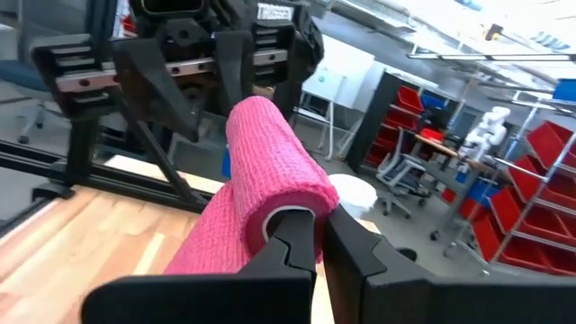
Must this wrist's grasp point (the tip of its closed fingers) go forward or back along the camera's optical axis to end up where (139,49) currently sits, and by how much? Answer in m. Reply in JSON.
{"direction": "forward", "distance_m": 0.090}

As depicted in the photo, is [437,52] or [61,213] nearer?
[61,213]

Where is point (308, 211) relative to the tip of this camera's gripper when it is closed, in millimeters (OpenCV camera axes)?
(-5, -3, -16)

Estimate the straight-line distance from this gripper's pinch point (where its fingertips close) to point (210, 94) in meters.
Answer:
0.162

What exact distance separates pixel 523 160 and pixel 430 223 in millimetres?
1280

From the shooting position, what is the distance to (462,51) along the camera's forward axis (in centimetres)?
447.0

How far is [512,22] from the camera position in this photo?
145.58 inches

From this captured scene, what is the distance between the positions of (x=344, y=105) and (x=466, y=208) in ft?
7.650

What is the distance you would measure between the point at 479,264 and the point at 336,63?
318.1 centimetres

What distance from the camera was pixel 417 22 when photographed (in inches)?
173.09

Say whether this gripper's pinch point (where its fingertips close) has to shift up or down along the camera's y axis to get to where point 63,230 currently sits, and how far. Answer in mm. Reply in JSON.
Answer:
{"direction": "down", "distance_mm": 90}

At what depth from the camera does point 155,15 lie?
218 millimetres

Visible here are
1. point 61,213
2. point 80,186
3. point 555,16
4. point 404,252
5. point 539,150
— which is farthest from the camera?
point 555,16

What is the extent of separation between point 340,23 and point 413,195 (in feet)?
9.528

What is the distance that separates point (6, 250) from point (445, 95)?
4.824 m

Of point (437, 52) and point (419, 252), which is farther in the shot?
point (437, 52)

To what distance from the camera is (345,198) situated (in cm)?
179.6

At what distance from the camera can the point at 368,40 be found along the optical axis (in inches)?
184.42

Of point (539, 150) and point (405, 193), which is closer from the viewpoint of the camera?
point (539, 150)

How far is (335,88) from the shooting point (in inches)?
178.05

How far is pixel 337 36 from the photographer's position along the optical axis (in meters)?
4.683

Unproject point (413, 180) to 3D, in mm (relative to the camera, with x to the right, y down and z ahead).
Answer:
(1543, 223, 3607)

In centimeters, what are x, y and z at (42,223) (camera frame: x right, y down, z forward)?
(-39.0, 9.7, 45.5)

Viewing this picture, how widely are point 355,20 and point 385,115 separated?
1813mm

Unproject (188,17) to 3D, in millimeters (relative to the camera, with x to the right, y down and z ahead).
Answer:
(-80, -115, 230)

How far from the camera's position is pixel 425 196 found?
3861 mm

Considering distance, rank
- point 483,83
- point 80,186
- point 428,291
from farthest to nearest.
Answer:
point 483,83, point 80,186, point 428,291
